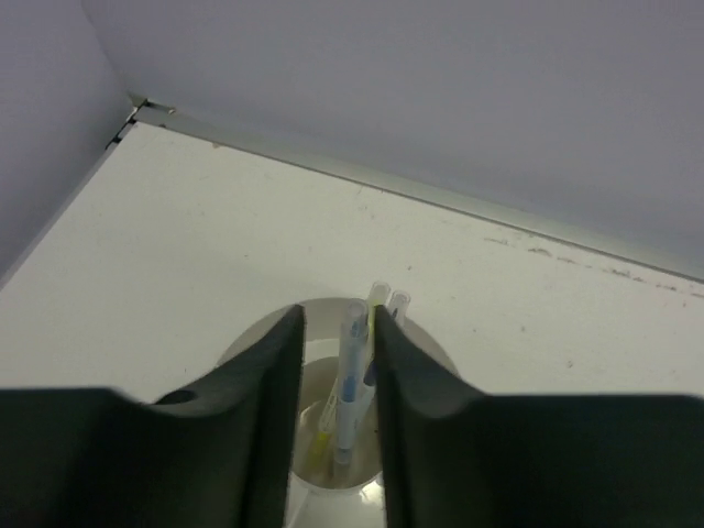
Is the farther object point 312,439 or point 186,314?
point 186,314

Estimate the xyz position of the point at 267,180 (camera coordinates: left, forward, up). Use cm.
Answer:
(8.8, 41.3, 8.3)

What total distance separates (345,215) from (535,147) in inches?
6.88

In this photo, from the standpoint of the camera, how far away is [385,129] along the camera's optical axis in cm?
39.8

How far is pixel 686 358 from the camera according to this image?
0.349m

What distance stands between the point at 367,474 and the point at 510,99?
0.291 metres

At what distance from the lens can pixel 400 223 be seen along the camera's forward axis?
39.8cm

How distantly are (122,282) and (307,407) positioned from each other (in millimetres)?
224

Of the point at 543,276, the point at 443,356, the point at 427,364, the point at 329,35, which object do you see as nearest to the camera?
the point at 427,364

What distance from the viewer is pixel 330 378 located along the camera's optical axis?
0.213 meters

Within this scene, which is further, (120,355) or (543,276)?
(543,276)

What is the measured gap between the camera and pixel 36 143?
38.4 cm

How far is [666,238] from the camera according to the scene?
399 millimetres

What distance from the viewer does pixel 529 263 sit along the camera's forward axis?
1.265ft

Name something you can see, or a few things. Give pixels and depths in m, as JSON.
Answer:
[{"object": "yellow stick", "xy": [319, 440], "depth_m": 0.200}]

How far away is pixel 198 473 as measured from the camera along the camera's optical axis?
54 mm

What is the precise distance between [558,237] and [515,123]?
12.5 cm

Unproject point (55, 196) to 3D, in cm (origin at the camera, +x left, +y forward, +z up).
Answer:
(29.1, 40.7, 6.8)
